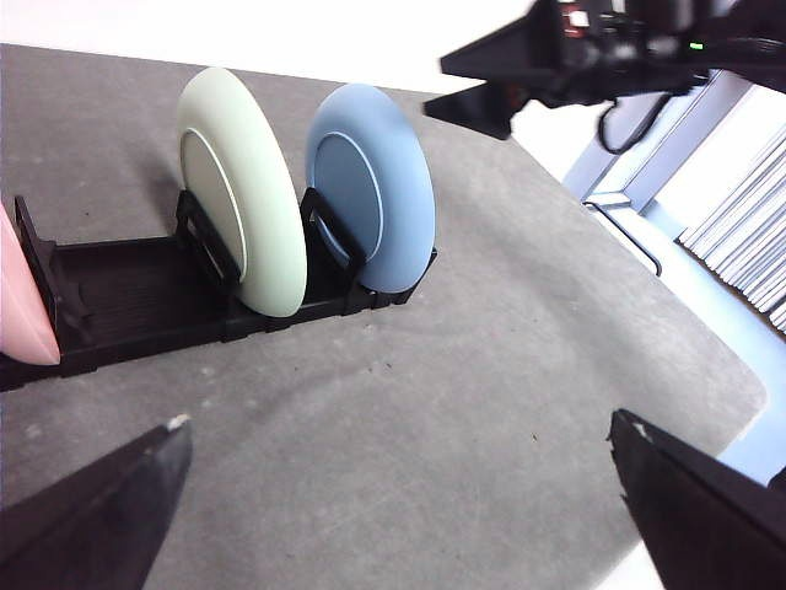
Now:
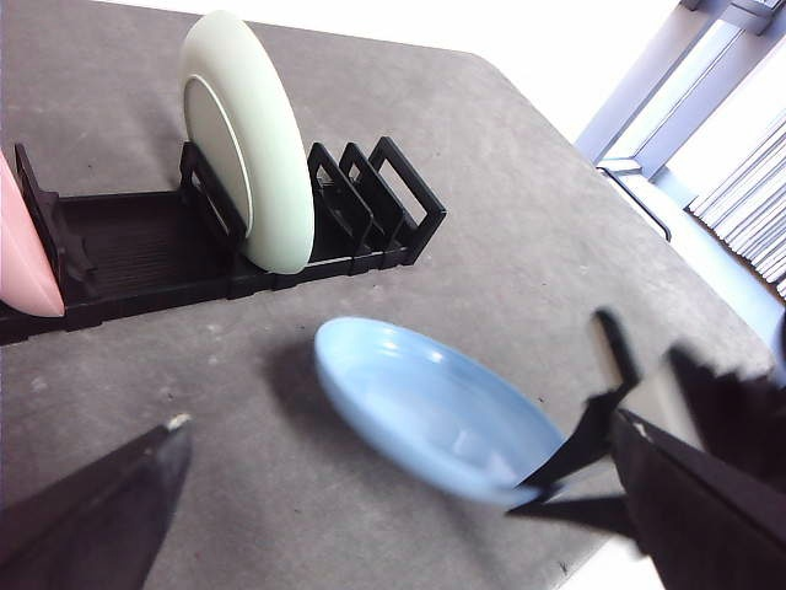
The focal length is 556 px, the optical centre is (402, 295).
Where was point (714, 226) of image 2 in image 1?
[704, 257]
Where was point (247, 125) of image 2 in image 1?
[241, 176]
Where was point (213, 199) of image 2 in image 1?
[207, 245]
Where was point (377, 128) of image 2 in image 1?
hidden
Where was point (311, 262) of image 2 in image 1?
[304, 304]
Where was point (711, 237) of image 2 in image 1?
[702, 268]
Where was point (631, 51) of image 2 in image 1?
hidden
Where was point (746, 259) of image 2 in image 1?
[737, 289]
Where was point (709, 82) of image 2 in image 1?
[693, 118]
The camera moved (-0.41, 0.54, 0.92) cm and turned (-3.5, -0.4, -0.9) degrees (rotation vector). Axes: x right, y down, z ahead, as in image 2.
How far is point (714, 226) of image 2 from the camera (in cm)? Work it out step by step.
In image 1: (704, 257)
Lens distortion: small
With the camera's turn undone = (704, 257) rotated by (3.5, 0.4, 0.9) degrees = (712, 227)
Disparity in x = 712 - 714 = -2 px, too small to triangulate
Depth ≈ 334.7 cm
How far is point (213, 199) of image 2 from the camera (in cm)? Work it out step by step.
In image 1: (207, 245)
Lens distortion: small
With the camera's turn undone = (207, 245) rotated by (3.5, 0.4, 0.9) degrees = (211, 208)
Disparity in y = 208 - 199 = 9 px, too small to triangulate
Depth ≈ 45.2 cm
